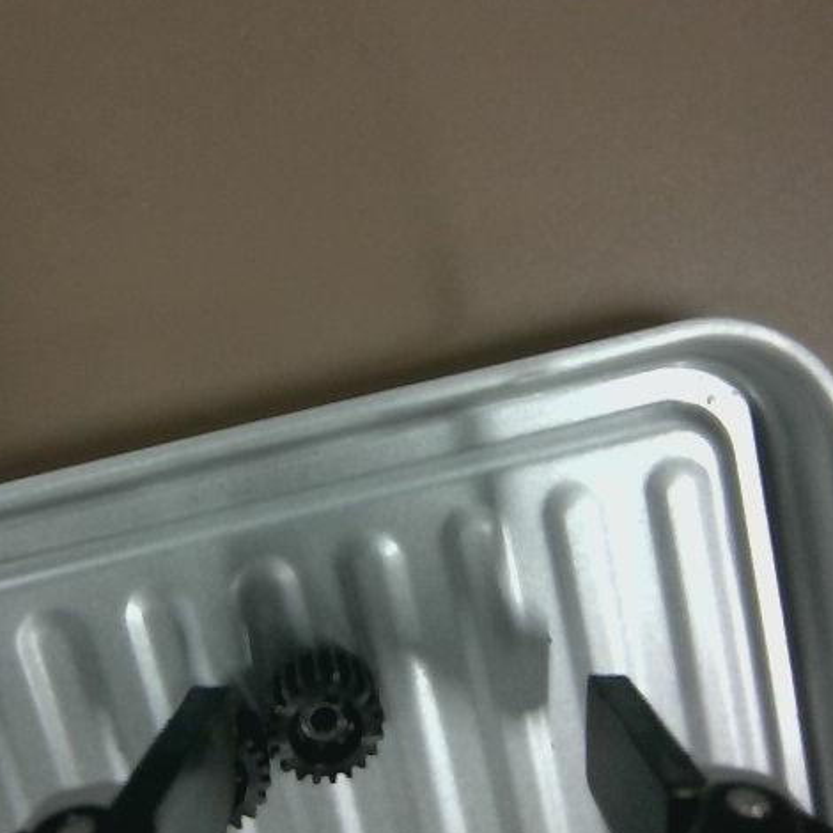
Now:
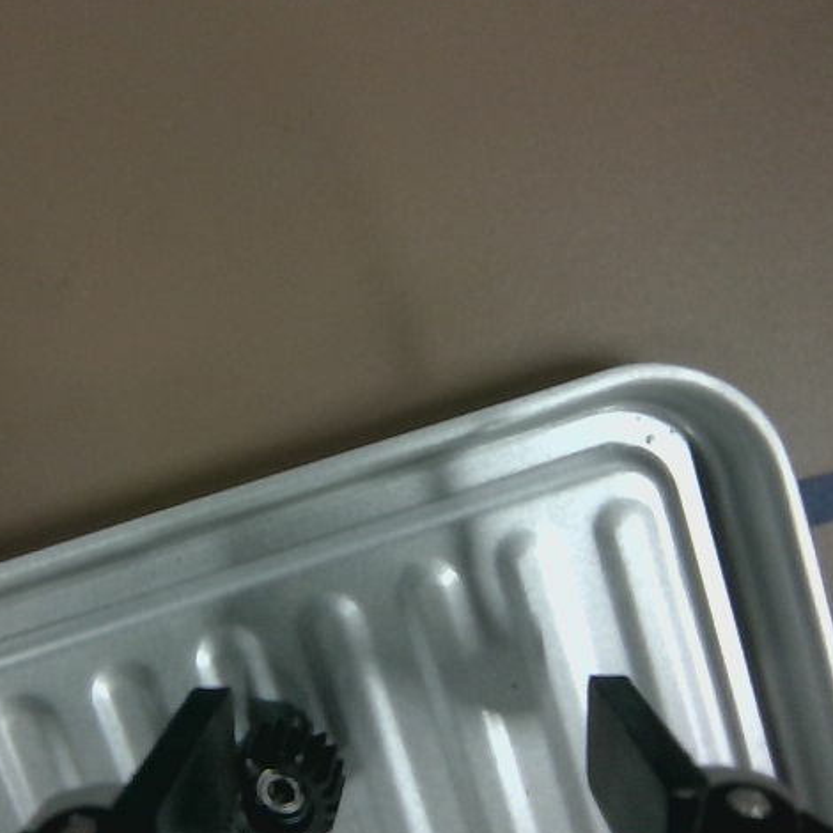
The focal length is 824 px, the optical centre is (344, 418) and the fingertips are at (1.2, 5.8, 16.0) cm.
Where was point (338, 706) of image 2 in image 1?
[374, 643]
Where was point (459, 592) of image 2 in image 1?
[502, 541]
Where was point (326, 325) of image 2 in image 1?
[383, 259]
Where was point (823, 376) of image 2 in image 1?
out of view
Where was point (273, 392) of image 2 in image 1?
[326, 323]
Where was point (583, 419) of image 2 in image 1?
[645, 373]
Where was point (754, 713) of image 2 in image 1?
[789, 687]
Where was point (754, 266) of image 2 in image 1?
out of view
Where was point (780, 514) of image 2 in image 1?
out of view
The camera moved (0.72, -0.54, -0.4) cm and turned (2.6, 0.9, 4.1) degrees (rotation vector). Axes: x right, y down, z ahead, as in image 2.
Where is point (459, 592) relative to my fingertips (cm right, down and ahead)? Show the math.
In image 1: (502, 541)
Lens distortion: small
Corrected for the turn = (502, 541) rotated by (-2.6, -0.9, -4.1) degrees = (500, 568)
Disparity in x = 500 - 459 = 41 px
Pixels from centre = 500 - 344 = 156 px
Depth = (focal length * move right - pixels from centre * move ahead) / disparity = (824 * 0.72 - 156 * (-0.4)) / 41 = (593.28 - (-62.4)) / 41 = 655.68 / 41 = 16.0 cm
Right of the camera = (x - centre x) * depth / focal length = (459 - 344) * 16.0 / 824 = 2.2 cm
Down from the camera = (y - centre y) * depth / focal length = (592 - 418) * 16.0 / 824 = 3.4 cm
Offset = (right, down, depth) - fingertips = (2.2, 3.4, 16.0) - (1.2, 5.8, 16.0) = (1.0, -2.4, 0.0) cm
Would closing now pinch that exact spot? no
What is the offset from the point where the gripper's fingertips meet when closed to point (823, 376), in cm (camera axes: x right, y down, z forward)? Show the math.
In image 1: out of view, so can't triangulate
Estimated depth ≈ 16.6 cm
Right of the camera = (x - centre x) * depth / focal length = (823 - 344) * 16.6 / 824 = 9.6 cm
Down from the camera = (y - centre y) * depth / focal length = (376 - 418) * 16.6 / 824 = -0.8 cm
Offset = (right, down, depth) - fingertips = (9.6, -0.8, 16.6) - (1.2, 5.8, 16.0) = (8.4, -6.6, 0.6) cm
Would closing now pinch that exact spot? no
